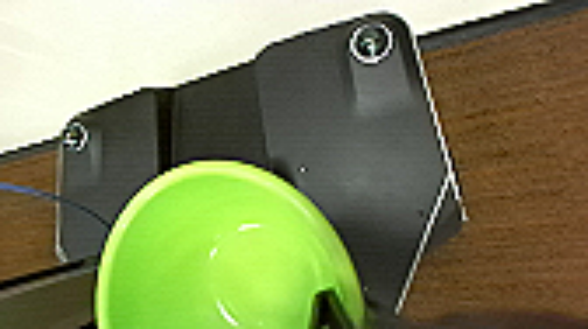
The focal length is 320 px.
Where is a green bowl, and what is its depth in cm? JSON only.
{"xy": [229, 250], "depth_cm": 17.6}
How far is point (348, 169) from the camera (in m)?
0.414
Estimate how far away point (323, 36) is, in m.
0.450
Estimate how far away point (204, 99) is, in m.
0.565
